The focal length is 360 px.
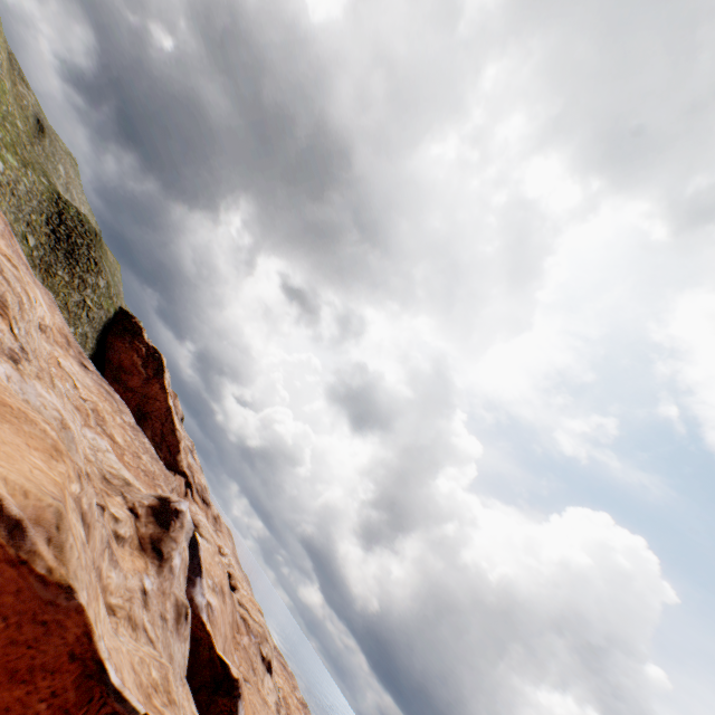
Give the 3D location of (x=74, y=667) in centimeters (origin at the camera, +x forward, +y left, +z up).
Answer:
(795, 630, -689)

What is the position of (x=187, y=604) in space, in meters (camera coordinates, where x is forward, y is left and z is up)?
(21.88, 10.42, -15.14)

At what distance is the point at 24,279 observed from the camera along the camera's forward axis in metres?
20.5

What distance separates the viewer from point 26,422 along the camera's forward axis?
11.1 m

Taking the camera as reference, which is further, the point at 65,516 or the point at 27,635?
the point at 65,516

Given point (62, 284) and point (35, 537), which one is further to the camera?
point (62, 284)

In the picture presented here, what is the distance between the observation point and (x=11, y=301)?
56.3 feet

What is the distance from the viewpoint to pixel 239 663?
3131 cm

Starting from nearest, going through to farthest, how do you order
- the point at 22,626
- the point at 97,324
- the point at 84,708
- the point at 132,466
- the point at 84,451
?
the point at 22,626 → the point at 84,708 → the point at 84,451 → the point at 132,466 → the point at 97,324

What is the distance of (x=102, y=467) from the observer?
2289 centimetres

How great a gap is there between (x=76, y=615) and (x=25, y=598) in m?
1.13

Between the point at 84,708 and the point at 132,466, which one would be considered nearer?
the point at 84,708

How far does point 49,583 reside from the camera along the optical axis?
7598 millimetres

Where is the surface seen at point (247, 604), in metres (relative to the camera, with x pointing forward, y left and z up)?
(39.31, 12.10, -27.21)

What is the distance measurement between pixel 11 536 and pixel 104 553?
9865mm

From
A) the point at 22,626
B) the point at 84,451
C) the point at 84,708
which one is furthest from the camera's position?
the point at 84,451

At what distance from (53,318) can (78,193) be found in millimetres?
59504

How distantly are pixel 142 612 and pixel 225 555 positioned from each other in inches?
1206

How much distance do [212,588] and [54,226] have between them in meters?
44.0

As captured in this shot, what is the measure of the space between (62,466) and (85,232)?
49.9 m

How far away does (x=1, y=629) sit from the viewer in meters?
7.03

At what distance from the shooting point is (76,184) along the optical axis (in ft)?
238

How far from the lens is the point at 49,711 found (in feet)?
25.5
